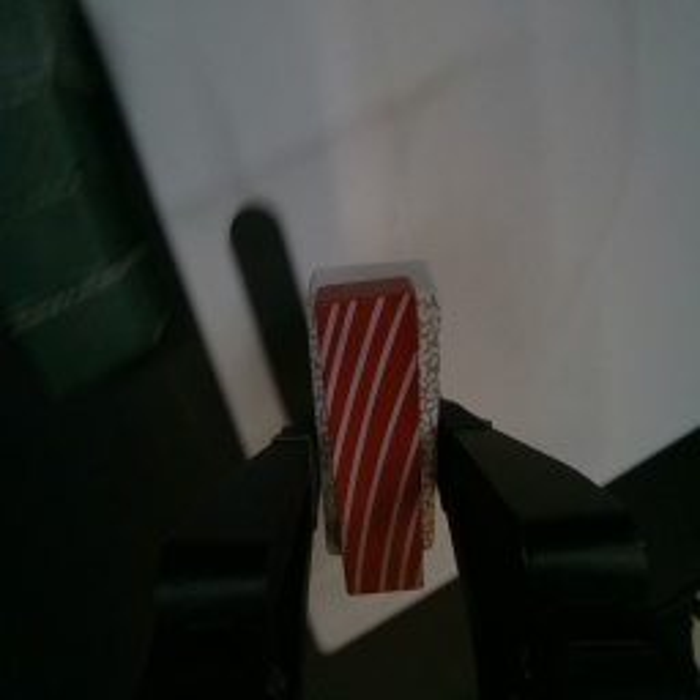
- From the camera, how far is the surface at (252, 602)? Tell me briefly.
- Maybe 7.0 cm.
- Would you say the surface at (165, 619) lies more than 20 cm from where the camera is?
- No.
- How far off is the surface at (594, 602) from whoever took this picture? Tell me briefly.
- Roughly 7.0 cm from the viewpoint.
